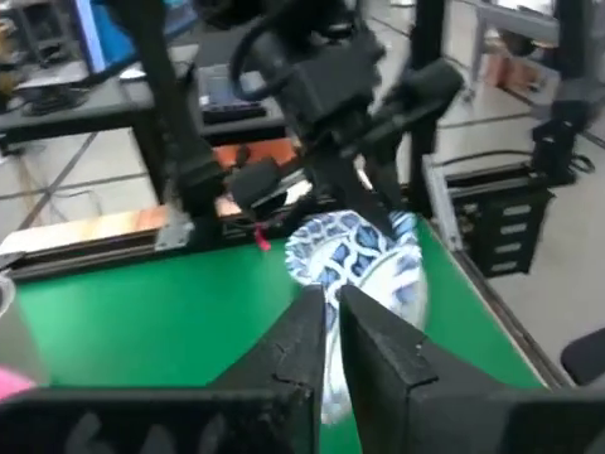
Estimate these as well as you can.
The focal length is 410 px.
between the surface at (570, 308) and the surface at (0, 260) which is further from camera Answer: The surface at (570, 308)
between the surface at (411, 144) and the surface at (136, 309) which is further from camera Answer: The surface at (411, 144)
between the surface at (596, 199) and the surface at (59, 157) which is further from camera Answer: The surface at (59, 157)
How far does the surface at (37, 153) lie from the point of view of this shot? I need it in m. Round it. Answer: 3.4 meters
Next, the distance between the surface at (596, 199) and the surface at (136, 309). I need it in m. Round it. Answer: 2.4 meters
